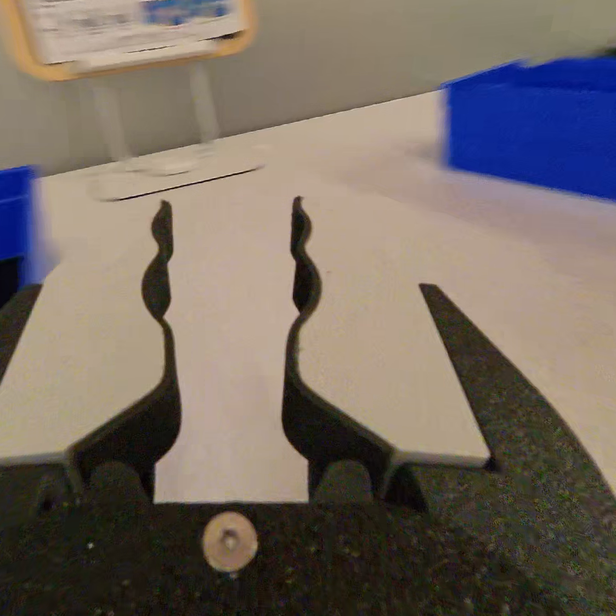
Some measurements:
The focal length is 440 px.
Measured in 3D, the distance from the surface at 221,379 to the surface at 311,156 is 44cm.
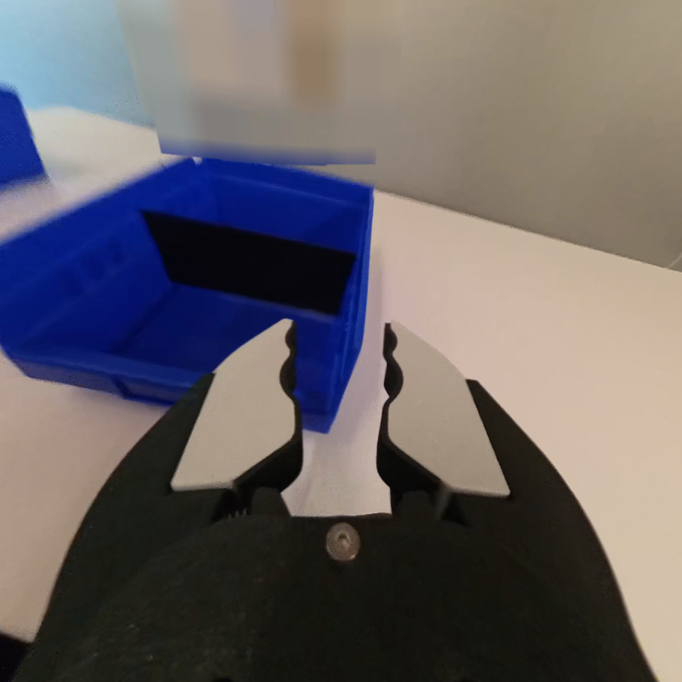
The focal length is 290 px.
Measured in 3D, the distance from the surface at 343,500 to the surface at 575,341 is 37cm.
